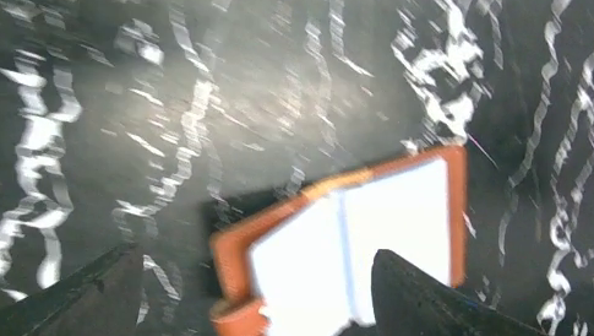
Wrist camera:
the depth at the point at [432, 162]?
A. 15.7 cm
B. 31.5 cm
B

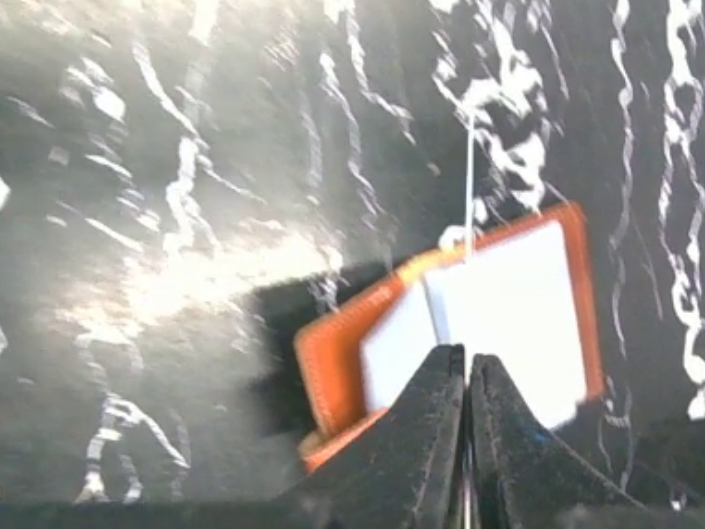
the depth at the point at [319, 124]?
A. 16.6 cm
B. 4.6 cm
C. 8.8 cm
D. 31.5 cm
D

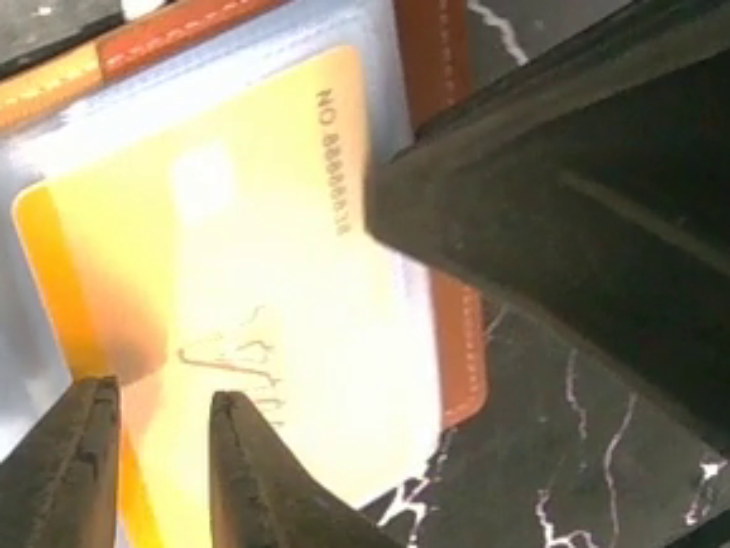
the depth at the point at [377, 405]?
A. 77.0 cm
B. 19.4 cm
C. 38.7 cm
B

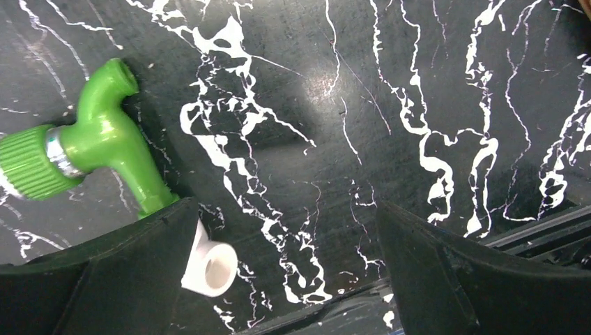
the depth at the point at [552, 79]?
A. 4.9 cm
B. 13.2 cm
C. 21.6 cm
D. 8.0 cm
C

